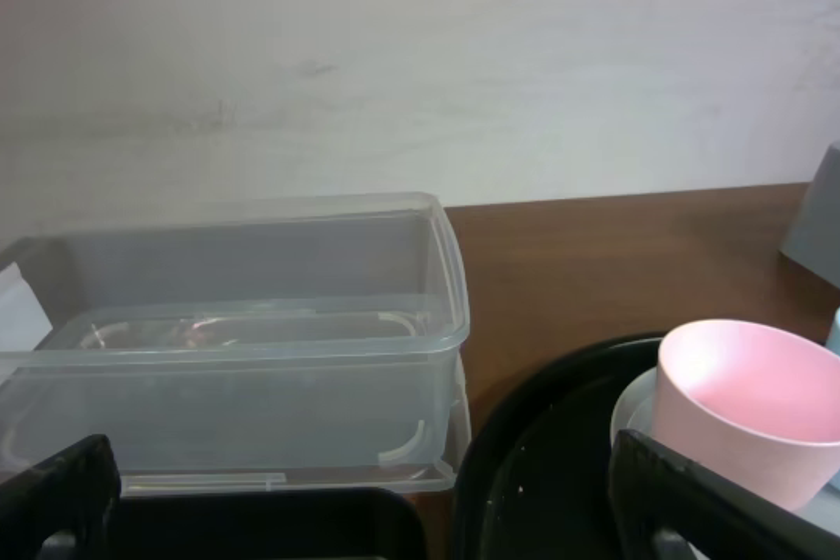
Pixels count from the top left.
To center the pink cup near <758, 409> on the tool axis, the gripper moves 7.4 inches to the right and 3.5 inches down.
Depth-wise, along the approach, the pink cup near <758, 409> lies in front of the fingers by 4.6 inches.
